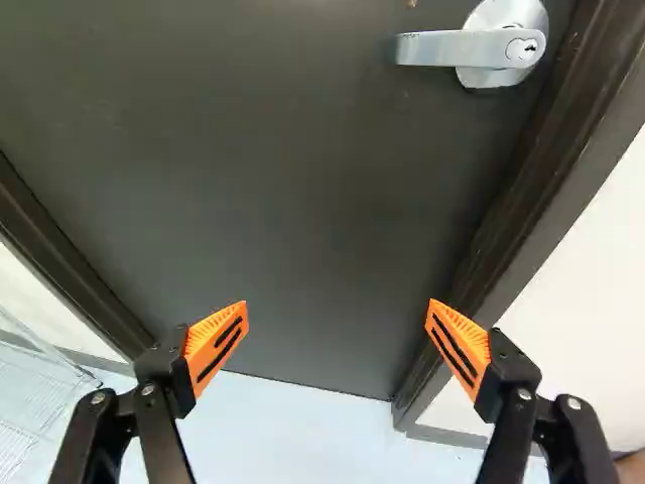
Q1. What depth would a depth sensor at the camera report for the point at 397,232 in inches?
A1. 16.5 inches

Q2. distance from the point at 458,463 to the point at 397,232 in inches?
A2. 37.1 inches

Q3. how far away is the point at 274,353 from the camera in this shot
[inches]
A3. 32.7 inches

Q4. Depth estimate for the point at 264,357, please. [inches]
A4. 34.2 inches

Q5. Along the optical axis, what's the offset from the point at 544,230 to the point at 458,463 in inches?
A5. 21.7 inches

Q6. what's the real distance the point at 456,464 to the point at 426,20
[inches]
A6. 47.1 inches

Q7. the depth at the point at 456,464 in inches?
A7. 32.7 inches

